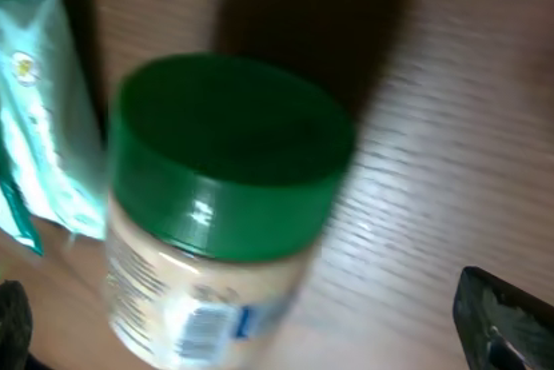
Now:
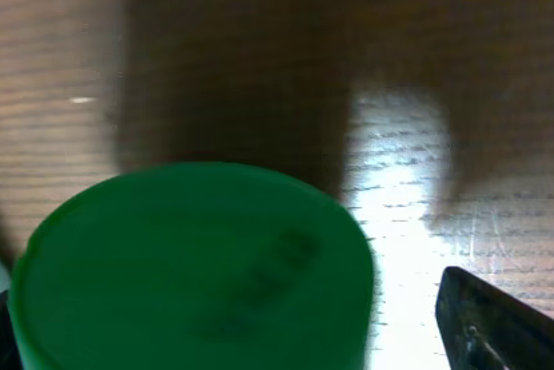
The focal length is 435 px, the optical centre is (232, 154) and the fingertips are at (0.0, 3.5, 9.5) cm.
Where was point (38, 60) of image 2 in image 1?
out of view
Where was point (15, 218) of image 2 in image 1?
[114, 65]
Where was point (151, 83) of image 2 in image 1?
out of view
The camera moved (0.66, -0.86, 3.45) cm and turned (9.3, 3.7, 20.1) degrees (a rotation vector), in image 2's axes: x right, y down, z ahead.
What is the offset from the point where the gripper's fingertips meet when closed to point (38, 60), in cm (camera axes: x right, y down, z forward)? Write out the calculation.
In image 1: out of view, so can't triangulate
Depth by eye ≈ 11.0 cm
Right of the camera = (x - centre x) · depth / focal length = (38 - 232) · 11.0 / 435 = -4.9 cm
Down from the camera = (y - centre y) · depth / focal length = (60 - 154) · 11.0 / 435 = -2.4 cm
Offset = (right, down, depth) - fingertips = (-4.9, -2.4, 11.0) - (0.0, 3.5, 9.5) = (-4.9, -5.9, 1.5) cm
Would the fingertips close on that exact spot? no
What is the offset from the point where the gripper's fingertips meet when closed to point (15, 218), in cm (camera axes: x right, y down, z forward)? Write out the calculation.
In image 1: (114, 65)
Lens distortion: small
Without the rotation = (114, 65) rotated by (-9.3, -3.7, -20.1) degrees = (74, 185)
Parallax in x = 74 - 15 = 59 px
Pixels from centre = 74 - 232 = -158 px
Depth = (focal length · move right - pixels from centre · move ahead) / parallax = (435 · 0.66 - (-158) · 3.45) / 59 = (287.1 - (-545.1)) / 59 = 832.2 / 59 = 14.1 cm
Right of the camera = (x - centre x) · depth / focal length = (15 - 232) · 14.1 / 435 = -7.0 cm
Down from the camera = (y - centre y) · depth / focal length = (218 - 154) · 14.1 / 435 = 2.1 cm
Offset = (right, down, depth) - fingertips = (-7.0, 2.1, 14.1) - (0.0, 3.5, 9.5) = (-7.0, -1.4, 4.6) cm
Would the fingertips close on that exact spot? no
